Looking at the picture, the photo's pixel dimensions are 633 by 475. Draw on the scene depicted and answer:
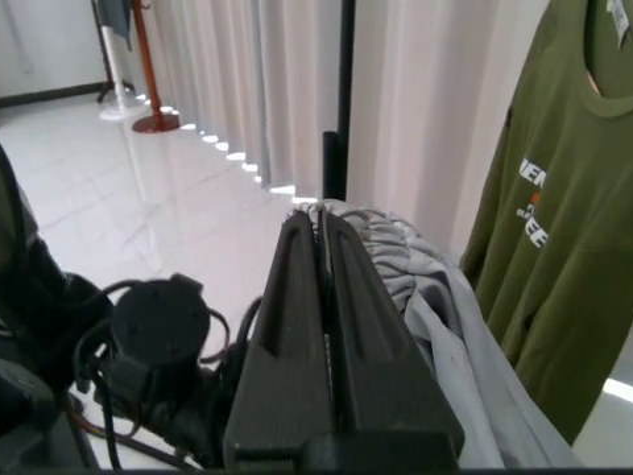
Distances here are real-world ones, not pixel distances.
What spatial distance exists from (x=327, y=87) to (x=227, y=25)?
74.6 cm

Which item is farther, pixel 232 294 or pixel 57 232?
pixel 57 232

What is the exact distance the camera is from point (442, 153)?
139.9 cm

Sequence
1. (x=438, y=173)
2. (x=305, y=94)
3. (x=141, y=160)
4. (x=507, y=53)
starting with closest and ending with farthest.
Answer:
(x=507, y=53) → (x=438, y=173) → (x=305, y=94) → (x=141, y=160)

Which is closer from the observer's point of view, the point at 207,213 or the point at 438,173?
the point at 438,173

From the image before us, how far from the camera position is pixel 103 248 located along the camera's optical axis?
175.4cm

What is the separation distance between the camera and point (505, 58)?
45.57 inches

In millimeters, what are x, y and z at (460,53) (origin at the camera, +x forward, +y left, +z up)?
(1255, -411, 528)

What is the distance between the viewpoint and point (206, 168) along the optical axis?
235.7cm

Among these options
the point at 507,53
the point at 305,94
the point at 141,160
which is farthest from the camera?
the point at 141,160

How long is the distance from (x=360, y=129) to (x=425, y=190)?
38.6 centimetres

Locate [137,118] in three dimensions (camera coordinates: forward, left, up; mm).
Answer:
(3018, 1310, 876)

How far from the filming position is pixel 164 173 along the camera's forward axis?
7.646ft

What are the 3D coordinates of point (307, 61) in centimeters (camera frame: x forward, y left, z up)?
(177.4, 3.8, 73.3)

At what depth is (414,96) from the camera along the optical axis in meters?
1.427

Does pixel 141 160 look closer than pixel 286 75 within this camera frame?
No

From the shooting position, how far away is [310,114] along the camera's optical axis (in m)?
1.878

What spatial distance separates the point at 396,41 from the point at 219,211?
3.417 feet

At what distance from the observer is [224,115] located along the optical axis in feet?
8.084

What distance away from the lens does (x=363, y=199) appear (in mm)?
1795

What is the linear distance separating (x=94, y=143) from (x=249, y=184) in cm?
135.6

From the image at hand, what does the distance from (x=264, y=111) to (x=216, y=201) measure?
48.9cm

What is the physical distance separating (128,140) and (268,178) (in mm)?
1188
